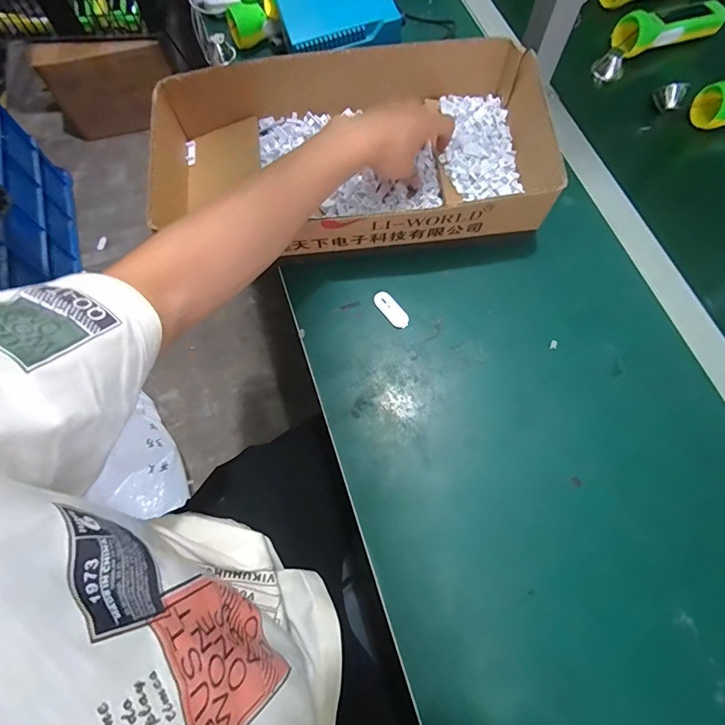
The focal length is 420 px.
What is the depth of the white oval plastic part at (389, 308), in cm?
47.1
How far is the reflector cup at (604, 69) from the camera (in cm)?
61.3
